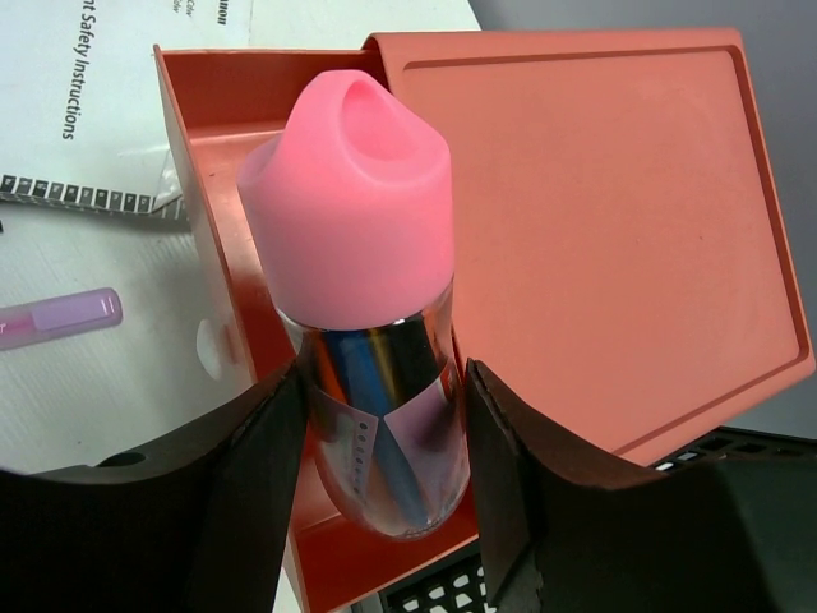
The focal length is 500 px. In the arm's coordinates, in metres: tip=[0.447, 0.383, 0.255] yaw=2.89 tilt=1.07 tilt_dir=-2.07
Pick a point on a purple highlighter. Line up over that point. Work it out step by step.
Purple highlighter: pixel (55, 318)
Spot straight below the gripper: (387, 369)
Gap right in the picture ~ -0.128 m
Gap up in the picture ~ 0.032 m
Picture right, in the arm's axes = (cos(yaw), sin(yaw)) = (cos(2.89), sin(2.89)) = (-0.969, 0.249)
Picture up, in the arm's axes = (-sin(yaw), cos(yaw)) = (-0.249, -0.969)
Move = gap right * picture right + gap up * picture up = -0.128 * (-0.969, 0.249) + 0.032 * (-0.249, -0.969) = (0.116, -0.063) m
Target = tip + move = (0.447, 0.383) + (0.116, -0.063) = (0.563, 0.320) m
Distance to move = sqrt(0.116**2 + (-0.063)**2) = 0.132 m
Lined up before the move (within 0.02 m)? 0.132 >= 0.02, so no
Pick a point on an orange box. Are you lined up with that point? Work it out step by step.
Orange box: pixel (626, 286)
Spot straight below the gripper: (387, 369)
Gap right in the picture ~ 0.111 m
Gap up in the picture ~ 0.037 m
Picture right, in the arm's axes = (cos(yaw), sin(yaw)) = (cos(2.89), sin(2.89)) = (-0.969, 0.249)
Picture up, in the arm's axes = (-sin(yaw), cos(yaw)) = (-0.249, -0.969)
Move = gap right * picture right + gap up * picture up = 0.111 * (-0.969, 0.249) + 0.037 * (-0.249, -0.969) = (-0.117, -0.008) m
Target = tip + move = (0.447, 0.383) + (-0.117, -0.008) = (0.330, 0.375) m
Distance to move = sqrt((-0.117)**2 + (-0.008)**2) = 0.117 m
Lined up (within 0.02 m)? 0.117 >= 0.02, so no
